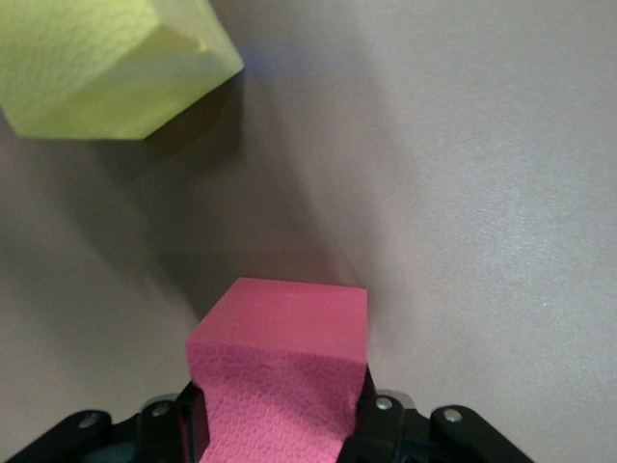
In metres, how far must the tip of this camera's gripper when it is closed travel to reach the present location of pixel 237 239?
0.062

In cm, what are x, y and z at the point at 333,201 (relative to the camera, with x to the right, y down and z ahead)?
(1.0, -1.4, 16.0)

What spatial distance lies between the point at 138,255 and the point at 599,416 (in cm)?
22.3

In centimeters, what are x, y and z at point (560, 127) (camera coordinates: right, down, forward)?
(9.4, -4.0, 13.9)

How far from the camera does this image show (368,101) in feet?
0.488

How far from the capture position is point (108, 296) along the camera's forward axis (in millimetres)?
191

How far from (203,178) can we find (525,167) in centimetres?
13.4

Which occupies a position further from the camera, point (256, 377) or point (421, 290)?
point (421, 290)

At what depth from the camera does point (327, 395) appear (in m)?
0.115

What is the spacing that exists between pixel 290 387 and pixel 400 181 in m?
0.090

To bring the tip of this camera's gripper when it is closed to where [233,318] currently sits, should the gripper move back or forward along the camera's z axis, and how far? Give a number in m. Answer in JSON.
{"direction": "back", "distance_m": 0.029}

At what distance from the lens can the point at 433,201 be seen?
153 millimetres

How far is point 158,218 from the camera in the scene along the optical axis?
17.6cm

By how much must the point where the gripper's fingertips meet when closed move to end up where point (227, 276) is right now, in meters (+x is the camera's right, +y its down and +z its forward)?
(-0.029, -0.039, 0.013)

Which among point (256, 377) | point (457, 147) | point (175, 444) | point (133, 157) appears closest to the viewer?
point (175, 444)

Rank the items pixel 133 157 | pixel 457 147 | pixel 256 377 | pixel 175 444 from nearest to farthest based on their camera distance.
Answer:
1. pixel 175 444
2. pixel 256 377
3. pixel 457 147
4. pixel 133 157

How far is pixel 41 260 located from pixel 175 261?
0.077 m

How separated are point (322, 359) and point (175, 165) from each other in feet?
0.359

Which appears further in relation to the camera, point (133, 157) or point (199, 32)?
point (133, 157)

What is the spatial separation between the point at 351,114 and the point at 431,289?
82mm

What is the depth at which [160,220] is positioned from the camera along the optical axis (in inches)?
6.93

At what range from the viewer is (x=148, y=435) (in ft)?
0.321

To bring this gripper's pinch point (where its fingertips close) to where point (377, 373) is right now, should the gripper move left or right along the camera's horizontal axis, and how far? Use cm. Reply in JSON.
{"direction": "right", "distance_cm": 4.2}

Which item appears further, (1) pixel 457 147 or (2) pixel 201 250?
(2) pixel 201 250

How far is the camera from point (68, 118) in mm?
117

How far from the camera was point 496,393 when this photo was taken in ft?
0.549

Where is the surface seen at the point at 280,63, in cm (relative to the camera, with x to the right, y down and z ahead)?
(-1.2, -6.9, 15.1)
